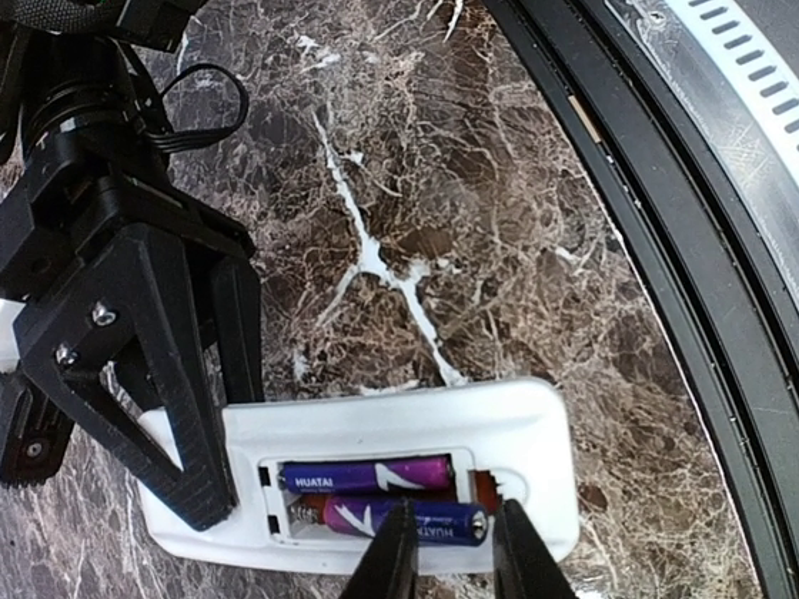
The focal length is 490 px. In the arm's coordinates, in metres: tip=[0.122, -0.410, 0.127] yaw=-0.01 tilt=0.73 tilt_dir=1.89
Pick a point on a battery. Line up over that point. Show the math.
Battery: at (423, 472)
Spot straight below the gripper: (456, 521)
Error right in the image: about -0.011 m
Error up in the image: about 0.009 m
Image right, in the arm's axes = (cos(yaw), sin(yaw)) = (cos(-0.01), sin(-0.01)) = (1.000, -0.010)
Image up, in the arm's axes = (-sin(yaw), cos(yaw)) = (0.010, 1.000)
Move = error right * image right + error up * image up = -0.011 * (1.000, -0.010) + 0.009 * (0.010, 1.000) = (-0.011, 0.009) m
Goal = tip + move = (0.122, -0.410) + (-0.011, 0.009) = (0.111, -0.401) m
Length of the move = sqrt((-0.011)^2 + 0.009^2) = 0.014 m
Lined up to begin with (within 0.02 m)? 0.014 < 0.02, so yes
